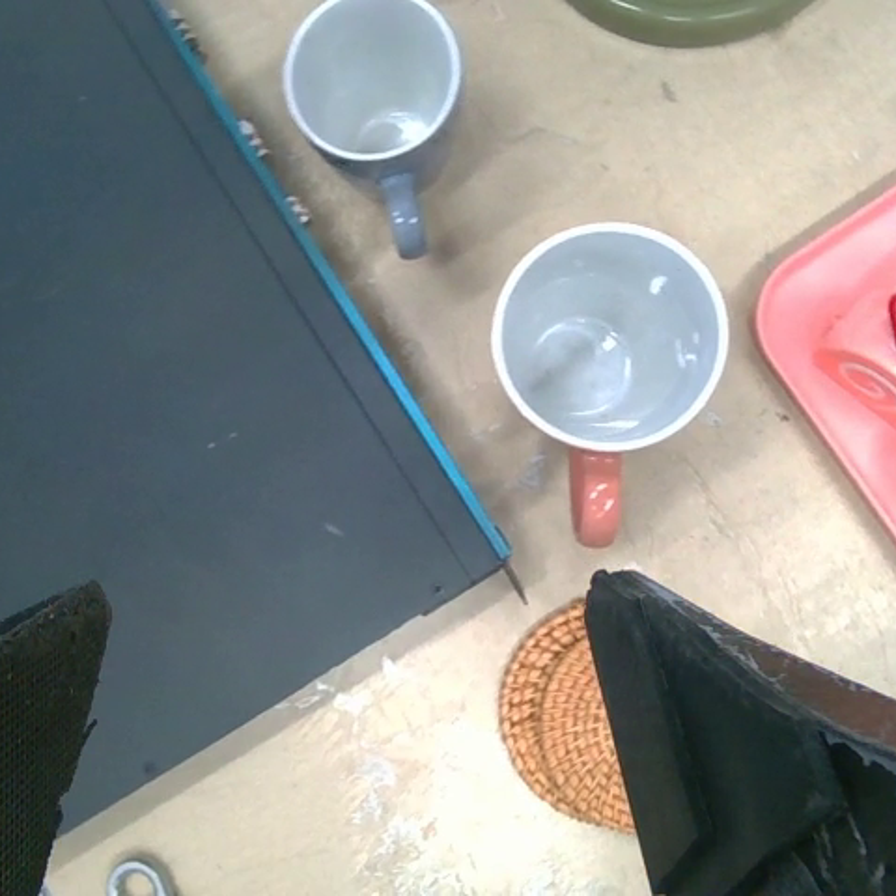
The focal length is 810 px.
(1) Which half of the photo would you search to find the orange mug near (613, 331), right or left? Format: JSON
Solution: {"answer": "right"}
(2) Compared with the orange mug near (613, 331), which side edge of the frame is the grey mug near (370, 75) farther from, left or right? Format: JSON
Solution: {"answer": "right"}
